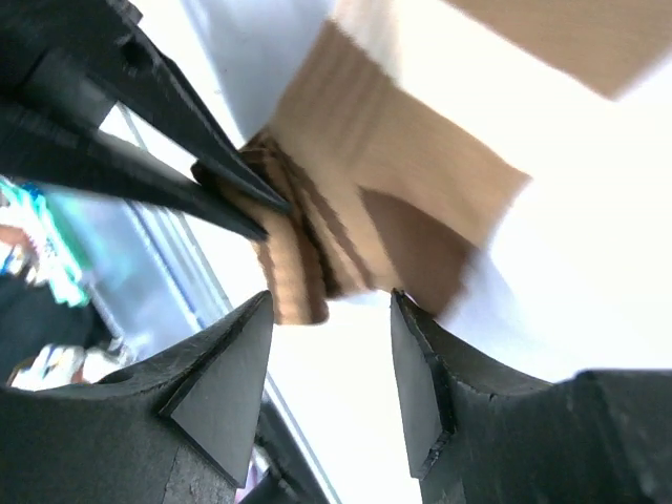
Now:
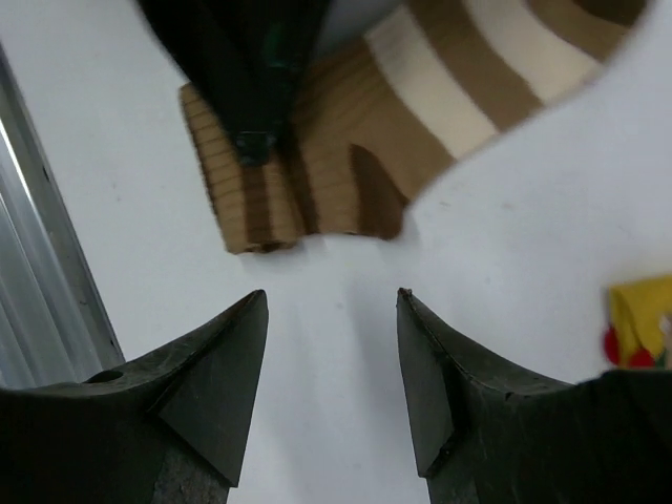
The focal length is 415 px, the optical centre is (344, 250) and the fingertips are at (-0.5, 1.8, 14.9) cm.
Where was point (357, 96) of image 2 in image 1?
[348, 107]
